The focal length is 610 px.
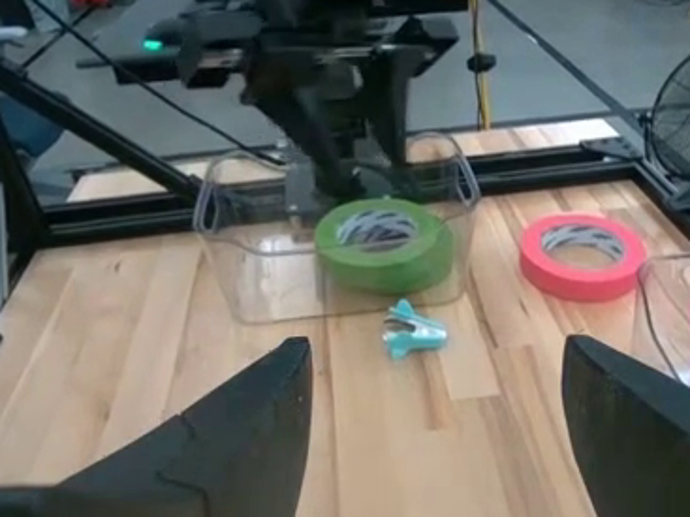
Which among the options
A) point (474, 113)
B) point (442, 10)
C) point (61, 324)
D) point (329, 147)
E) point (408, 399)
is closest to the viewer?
point (329, 147)

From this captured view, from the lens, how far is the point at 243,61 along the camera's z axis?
0.354 metres

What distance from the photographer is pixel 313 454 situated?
0.458 m

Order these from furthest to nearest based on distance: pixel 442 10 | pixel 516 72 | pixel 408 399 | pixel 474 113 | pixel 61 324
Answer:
pixel 516 72 → pixel 474 113 → pixel 442 10 → pixel 61 324 → pixel 408 399

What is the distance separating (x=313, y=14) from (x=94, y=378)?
14.59 inches

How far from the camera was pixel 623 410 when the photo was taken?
80 millimetres

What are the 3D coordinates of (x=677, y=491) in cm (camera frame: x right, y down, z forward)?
(3.9, 2.7, 6.9)

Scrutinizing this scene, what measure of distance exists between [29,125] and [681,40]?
148.02 inches

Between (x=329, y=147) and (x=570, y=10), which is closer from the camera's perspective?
(x=329, y=147)

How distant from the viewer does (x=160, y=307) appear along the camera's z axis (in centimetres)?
62.3

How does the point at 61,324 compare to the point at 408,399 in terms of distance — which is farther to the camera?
the point at 61,324

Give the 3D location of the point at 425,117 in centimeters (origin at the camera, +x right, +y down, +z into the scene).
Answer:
(41.2, -71.3, 305.2)

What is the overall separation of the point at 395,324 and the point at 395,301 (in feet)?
0.113

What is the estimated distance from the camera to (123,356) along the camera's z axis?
1.867 ft

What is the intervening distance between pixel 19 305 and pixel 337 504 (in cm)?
41.9

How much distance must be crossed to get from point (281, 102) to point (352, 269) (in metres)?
0.217

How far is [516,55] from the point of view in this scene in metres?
3.790

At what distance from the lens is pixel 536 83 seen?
337.4cm

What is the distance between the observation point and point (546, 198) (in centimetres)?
71.8

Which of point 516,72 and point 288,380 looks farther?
point 516,72

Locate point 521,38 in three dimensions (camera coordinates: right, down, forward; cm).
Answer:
(120.8, -150.0, 406.0)

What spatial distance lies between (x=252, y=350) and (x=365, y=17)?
0.310 meters

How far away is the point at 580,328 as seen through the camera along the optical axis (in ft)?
1.751
